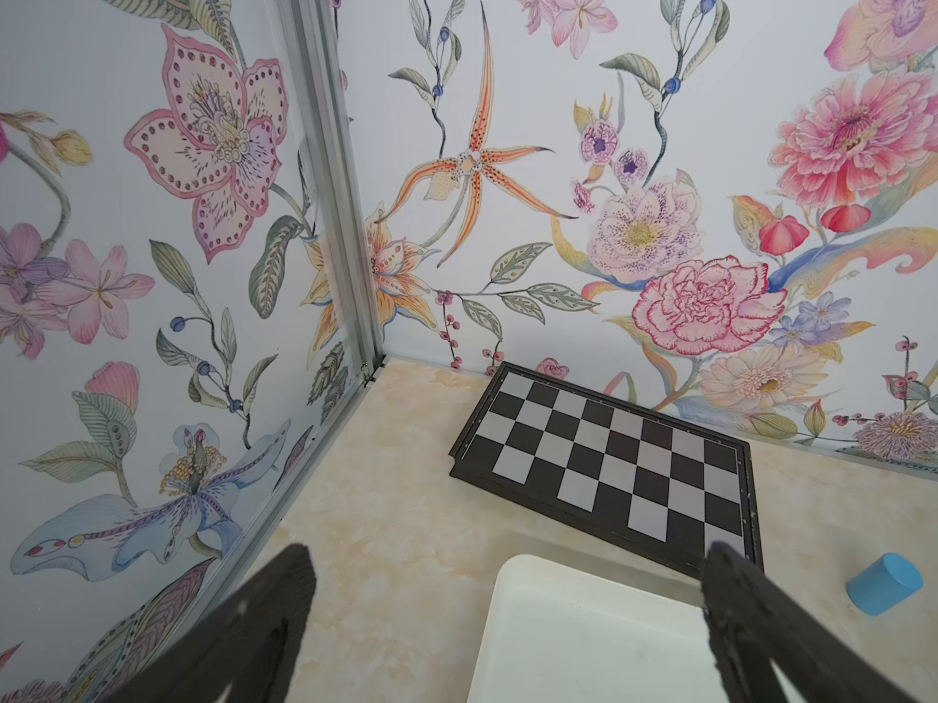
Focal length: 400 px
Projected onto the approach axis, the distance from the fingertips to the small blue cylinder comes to 16.1 cm.
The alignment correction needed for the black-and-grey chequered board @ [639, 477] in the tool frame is 13.8 cm to the right and 22.4 cm down.
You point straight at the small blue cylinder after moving 33.3 cm to the right and 24.6 cm down.
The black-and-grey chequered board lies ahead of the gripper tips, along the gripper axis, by 25.5 cm.
